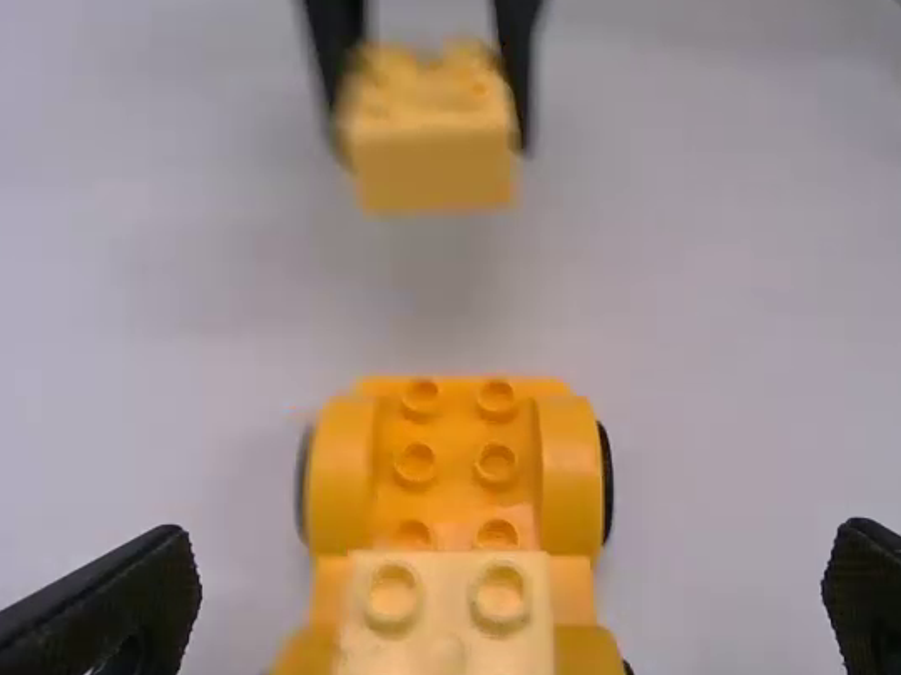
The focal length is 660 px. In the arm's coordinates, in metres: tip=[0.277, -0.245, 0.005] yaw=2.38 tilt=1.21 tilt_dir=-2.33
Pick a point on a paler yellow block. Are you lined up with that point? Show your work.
Paler yellow block: at (447, 634)
Where the gripper would land if lowered straight down: (515, 581)
Error right in the picture ≈ -0.010 m
Error up in the picture ≈ -0.008 m
Picture right, in the arm's axes = (cos(yaw), sin(yaw)) = (cos(2.38), sin(2.38)) = (-0.724, 0.690)
Picture up, in the arm's axes = (-sin(yaw), cos(yaw)) = (-0.690, -0.724)
Move = error right * picture right + error up * picture up = -0.010 * (-0.724, 0.690) + (-0.008) * (-0.690, -0.724) = (0.013, -0.001) m
Target = tip + move = (0.277, -0.245) + (0.013, -0.001) = (0.290, -0.246) m
Distance to move = sqrt(0.013^2 + (-0.001)^2) = 0.013 m
Lined up (within 0.02 m)? 0.013 < 0.02, so yes
